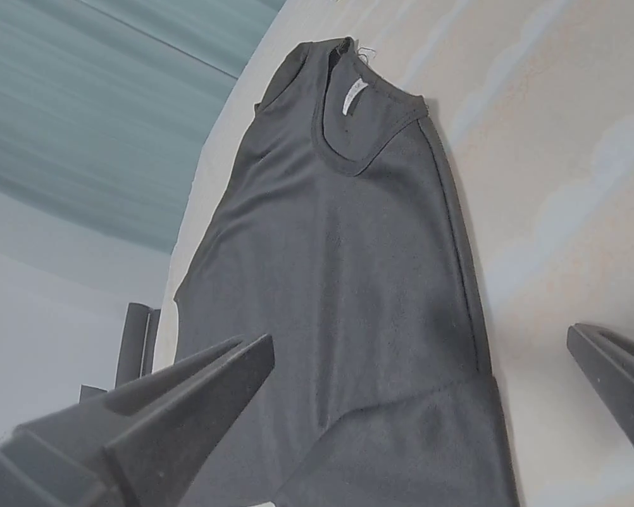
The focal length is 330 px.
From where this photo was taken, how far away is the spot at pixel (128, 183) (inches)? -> Somewhere near 82.4 inches.
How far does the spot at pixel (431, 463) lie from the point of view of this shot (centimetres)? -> That's 11.3 centimetres.
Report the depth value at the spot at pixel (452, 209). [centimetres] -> Approximately 13.1 centimetres.
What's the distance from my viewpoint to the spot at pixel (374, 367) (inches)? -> The spot at pixel (374, 367) sits about 5.8 inches away.
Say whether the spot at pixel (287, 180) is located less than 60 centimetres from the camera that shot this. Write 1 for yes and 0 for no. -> 1
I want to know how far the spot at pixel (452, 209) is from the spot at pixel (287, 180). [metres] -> Estimated: 0.215 metres.
